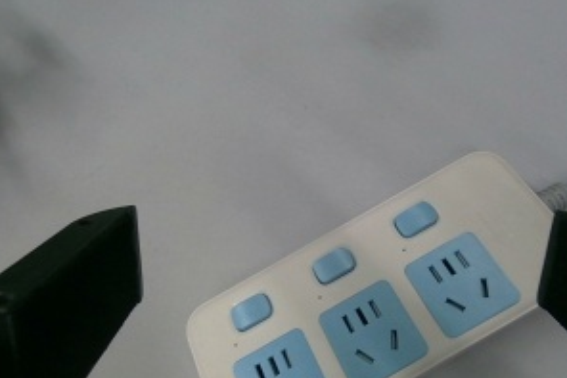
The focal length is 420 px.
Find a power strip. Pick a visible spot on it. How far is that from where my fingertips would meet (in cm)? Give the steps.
Where the fingertips would meet: at (329, 212), depth ≈ 11.2 cm
Power strip: at (414, 281), depth ≈ 17.5 cm
Forward = object depth - fingertip depth = 17.5 - 11.2 = 6.3 cm
Right of the fingertips ≈ 4.1 cm
Down from the fingertips ≈ 3.3 cm
Distance = √(forward² + right² + down²) = √(6.3² + 4.1² + 3.3²) = 8.2 cm
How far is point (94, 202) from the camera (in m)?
0.27
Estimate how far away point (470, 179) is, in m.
0.19
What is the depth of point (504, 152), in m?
0.22
